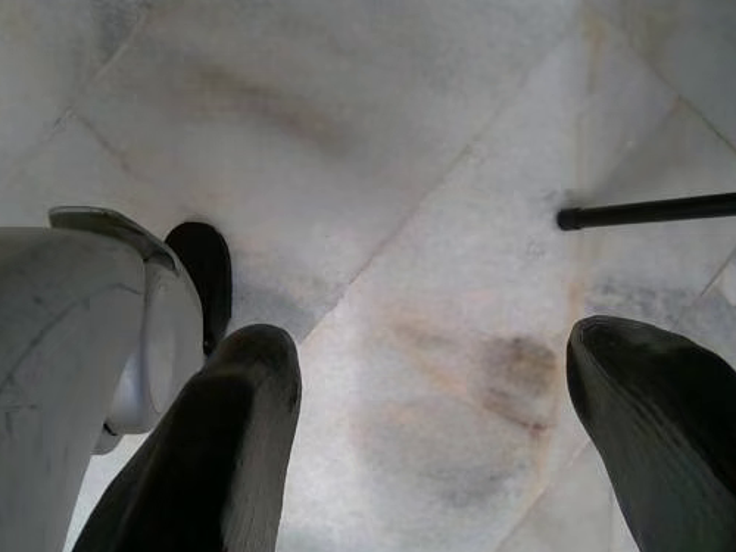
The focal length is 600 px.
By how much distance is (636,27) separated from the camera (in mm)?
655

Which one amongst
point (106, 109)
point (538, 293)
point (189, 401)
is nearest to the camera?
point (189, 401)

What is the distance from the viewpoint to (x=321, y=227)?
2.023 feet

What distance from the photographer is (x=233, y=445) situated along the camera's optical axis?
64mm

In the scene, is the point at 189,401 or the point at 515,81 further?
the point at 515,81

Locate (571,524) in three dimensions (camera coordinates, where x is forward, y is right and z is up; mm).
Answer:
(662, 233, -284)

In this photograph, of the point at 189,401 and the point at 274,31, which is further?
the point at 274,31

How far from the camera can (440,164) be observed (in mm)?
631

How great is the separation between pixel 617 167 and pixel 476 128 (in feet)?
0.547

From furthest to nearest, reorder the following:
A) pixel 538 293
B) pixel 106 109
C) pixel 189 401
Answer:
pixel 538 293, pixel 106 109, pixel 189 401

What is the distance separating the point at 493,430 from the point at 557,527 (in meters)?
0.139

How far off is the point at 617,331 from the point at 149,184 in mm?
575

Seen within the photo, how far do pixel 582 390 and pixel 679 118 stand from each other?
0.679m

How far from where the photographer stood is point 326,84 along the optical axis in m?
0.611

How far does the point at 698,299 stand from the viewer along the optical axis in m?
0.677

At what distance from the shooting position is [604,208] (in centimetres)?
61.3

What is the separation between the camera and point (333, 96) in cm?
61.3

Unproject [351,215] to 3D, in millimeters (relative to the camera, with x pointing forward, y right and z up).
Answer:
(620, -17, 62)

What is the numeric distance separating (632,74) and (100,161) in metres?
0.568

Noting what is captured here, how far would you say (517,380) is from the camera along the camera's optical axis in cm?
65.0

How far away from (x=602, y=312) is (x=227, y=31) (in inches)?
19.58

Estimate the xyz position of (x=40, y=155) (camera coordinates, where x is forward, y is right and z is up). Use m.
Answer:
(0.580, -0.318, 0.117)

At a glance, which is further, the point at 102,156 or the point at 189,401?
the point at 102,156
